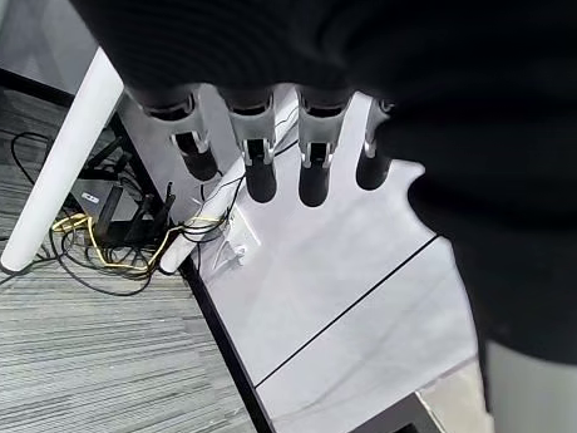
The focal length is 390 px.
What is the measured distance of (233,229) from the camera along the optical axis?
99.4cm

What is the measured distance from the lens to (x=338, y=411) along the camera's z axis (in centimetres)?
77.1

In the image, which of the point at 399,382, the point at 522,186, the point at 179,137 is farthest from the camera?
the point at 399,382

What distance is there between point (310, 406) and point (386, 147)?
2.797ft

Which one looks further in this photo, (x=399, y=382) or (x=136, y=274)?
(x=136, y=274)

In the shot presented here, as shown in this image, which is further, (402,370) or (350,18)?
(402,370)

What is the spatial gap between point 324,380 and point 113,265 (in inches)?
22.18

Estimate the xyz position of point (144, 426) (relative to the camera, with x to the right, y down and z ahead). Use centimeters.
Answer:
(-28.2, 41.2, 73.9)

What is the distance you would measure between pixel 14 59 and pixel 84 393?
988 mm

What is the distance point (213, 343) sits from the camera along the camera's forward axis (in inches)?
39.49

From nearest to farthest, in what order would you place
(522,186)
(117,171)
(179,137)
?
(522,186)
(179,137)
(117,171)

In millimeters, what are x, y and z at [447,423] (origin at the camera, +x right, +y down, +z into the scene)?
(108, 142, 255)

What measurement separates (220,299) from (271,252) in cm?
19.5

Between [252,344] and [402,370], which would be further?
[252,344]

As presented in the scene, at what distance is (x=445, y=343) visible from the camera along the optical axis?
0.677 meters

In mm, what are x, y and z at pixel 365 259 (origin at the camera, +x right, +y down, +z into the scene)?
(158, 89, 789)

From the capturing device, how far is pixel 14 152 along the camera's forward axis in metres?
1.010

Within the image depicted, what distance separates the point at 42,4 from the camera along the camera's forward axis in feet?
3.616

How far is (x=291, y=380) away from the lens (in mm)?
842

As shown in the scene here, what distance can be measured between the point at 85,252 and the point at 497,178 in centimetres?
102.1

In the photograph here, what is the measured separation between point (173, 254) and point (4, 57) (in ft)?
2.487

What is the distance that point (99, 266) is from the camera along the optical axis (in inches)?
36.65

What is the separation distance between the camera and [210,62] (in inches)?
2.81
